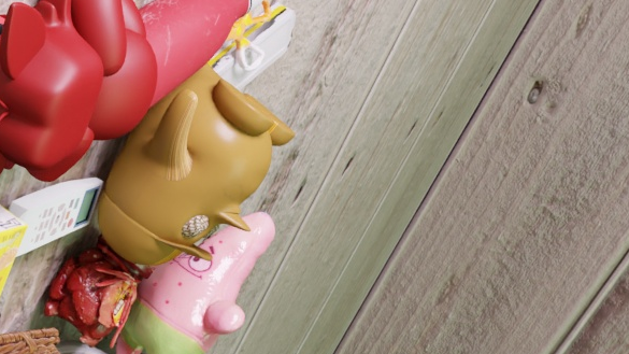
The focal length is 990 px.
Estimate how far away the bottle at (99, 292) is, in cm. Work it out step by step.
Edges: (135, 265), (80, 340)
True size ≈ 9.9 cm
Size in pixels = √((135 - 80)² + (340 - 265)²) = 93 px
Distance = focal length × true size / size in pixels = 990 × 9.9 / 93 = 105.4 cm
